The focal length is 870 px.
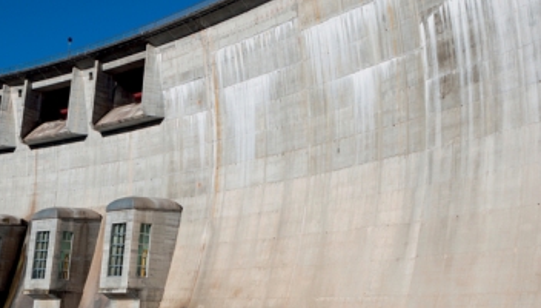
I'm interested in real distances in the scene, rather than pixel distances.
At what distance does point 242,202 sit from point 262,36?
7494 mm

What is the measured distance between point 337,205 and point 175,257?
1168 centimetres

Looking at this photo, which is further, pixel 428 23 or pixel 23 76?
pixel 23 76

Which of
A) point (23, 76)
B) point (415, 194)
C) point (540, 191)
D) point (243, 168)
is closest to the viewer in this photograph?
point (540, 191)

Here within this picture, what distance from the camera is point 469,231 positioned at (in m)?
26.9

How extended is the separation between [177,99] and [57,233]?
9.09 m

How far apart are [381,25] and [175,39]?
49.7 feet

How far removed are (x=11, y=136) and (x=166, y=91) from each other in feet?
44.1

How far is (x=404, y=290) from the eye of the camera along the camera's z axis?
94.7 ft

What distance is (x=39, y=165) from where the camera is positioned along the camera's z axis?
52023mm

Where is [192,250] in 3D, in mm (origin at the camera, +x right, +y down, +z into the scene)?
(-3598, 4487, 41585)

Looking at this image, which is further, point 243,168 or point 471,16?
point 243,168

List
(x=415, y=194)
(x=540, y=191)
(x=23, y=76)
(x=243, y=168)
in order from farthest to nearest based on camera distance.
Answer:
(x=23, y=76)
(x=243, y=168)
(x=415, y=194)
(x=540, y=191)

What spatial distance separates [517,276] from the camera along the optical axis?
80.7 feet

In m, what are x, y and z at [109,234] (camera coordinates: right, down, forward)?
(-7.51, 3.77, 42.02)

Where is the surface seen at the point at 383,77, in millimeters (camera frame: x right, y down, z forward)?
(4209, -2832, 32056)

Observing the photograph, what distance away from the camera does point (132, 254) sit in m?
41.6

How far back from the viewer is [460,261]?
26.9 m

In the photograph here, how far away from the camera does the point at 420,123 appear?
98.6 ft

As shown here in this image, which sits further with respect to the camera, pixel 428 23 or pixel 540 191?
pixel 428 23

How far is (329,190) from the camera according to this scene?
3430 centimetres

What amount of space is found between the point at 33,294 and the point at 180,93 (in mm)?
12548

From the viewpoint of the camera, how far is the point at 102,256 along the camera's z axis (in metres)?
43.7
